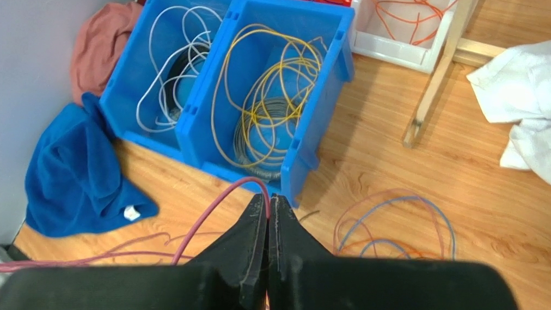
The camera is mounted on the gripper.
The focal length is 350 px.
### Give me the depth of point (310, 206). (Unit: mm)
479 millimetres

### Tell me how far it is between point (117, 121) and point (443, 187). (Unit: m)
0.457 metres

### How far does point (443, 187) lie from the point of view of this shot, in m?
0.435 metres

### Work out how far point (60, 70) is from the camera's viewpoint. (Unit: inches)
25.2 inches

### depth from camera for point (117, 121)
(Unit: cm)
51.6 centimetres

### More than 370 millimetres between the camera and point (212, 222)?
Yes

